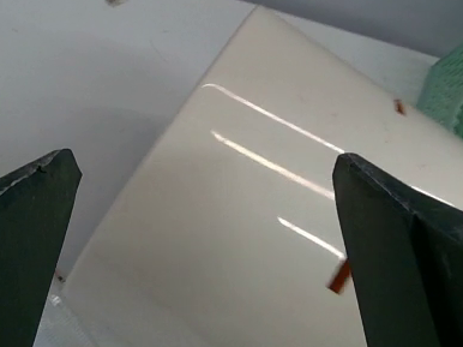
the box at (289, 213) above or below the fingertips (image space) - Below
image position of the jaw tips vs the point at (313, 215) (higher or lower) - Higher
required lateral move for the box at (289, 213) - Right
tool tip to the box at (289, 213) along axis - 21mm
